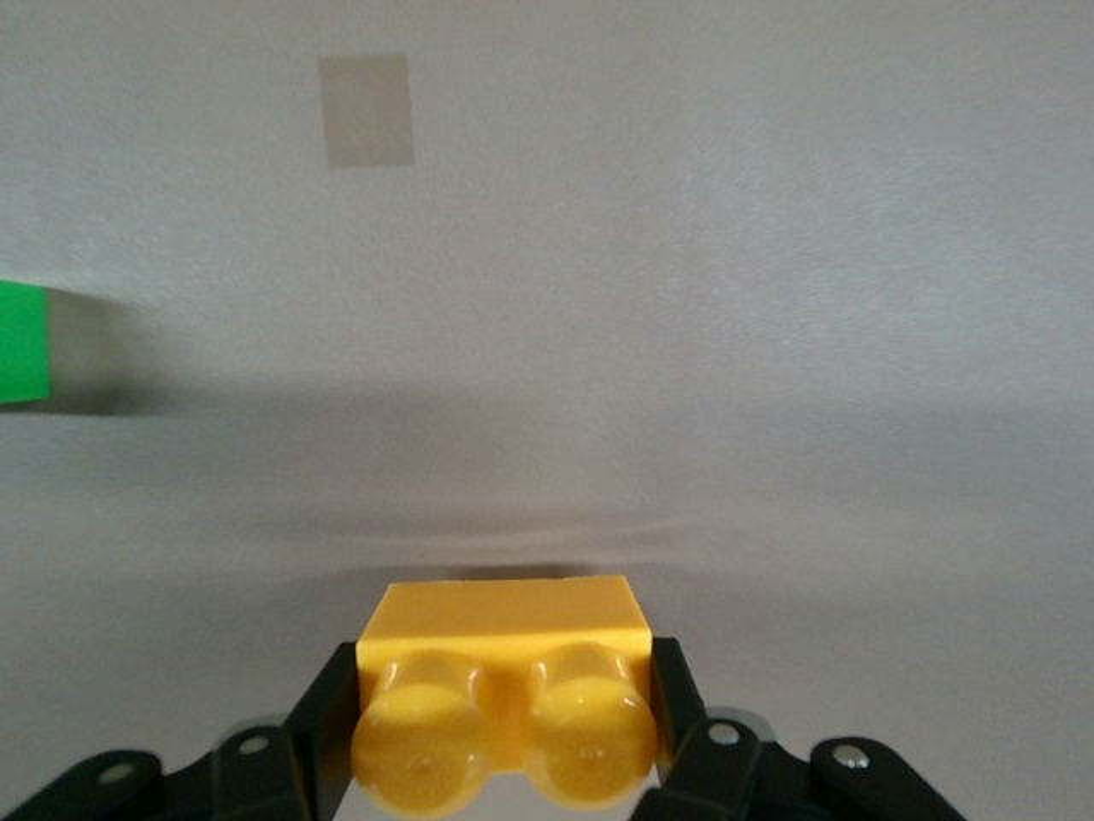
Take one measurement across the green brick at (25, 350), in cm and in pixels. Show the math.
Physical span: about 3.1 cm
Edge pixels: (25, 284), (25, 402)
Span in the image = 402 - 284 = 118 px
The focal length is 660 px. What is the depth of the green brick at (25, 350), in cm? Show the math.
Depth = focal length * physical span / span in the image = 660 * 3.1 / 118 = 17.3 cm
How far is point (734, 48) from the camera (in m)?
0.186
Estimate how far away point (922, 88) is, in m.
0.191
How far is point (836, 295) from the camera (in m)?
0.196
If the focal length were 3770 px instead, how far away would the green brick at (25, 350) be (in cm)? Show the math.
Depth = focal length * physical span / span in the image = 3770 * 3.1 / 118 = 99.0 cm
